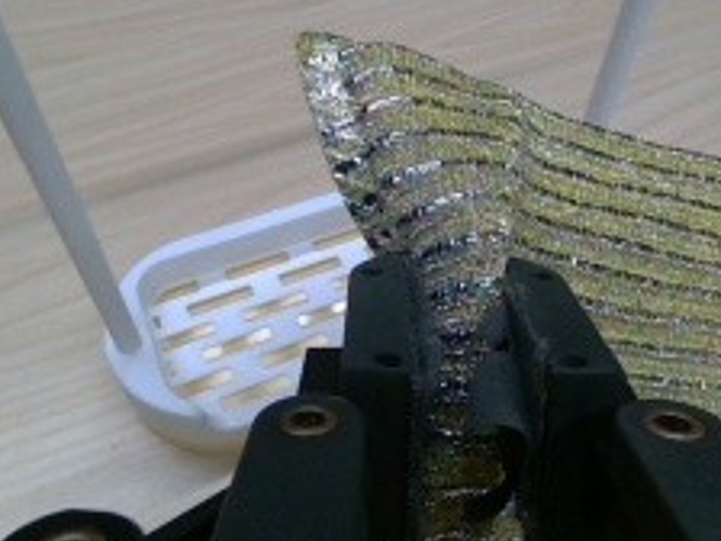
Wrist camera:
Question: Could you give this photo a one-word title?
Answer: Gripped

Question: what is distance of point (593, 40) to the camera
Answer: ~341 millimetres

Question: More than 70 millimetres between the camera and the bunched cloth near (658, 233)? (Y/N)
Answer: Y

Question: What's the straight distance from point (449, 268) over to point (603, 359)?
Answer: ~33 millimetres

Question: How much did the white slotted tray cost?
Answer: Can't tell from the photo.

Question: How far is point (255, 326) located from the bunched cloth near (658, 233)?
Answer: ~137 millimetres

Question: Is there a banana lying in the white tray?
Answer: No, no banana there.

